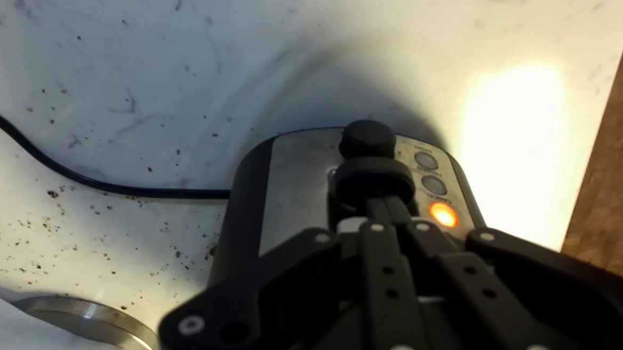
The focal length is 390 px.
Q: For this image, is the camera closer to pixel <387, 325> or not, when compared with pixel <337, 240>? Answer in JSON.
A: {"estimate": true}
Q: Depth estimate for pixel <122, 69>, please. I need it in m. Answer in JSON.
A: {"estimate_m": 0.222}
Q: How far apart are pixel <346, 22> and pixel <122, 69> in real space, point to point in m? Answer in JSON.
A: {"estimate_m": 0.128}
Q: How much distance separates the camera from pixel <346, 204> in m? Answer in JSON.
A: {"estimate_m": 0.174}
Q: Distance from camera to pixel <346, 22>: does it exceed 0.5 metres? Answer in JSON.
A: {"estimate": false}
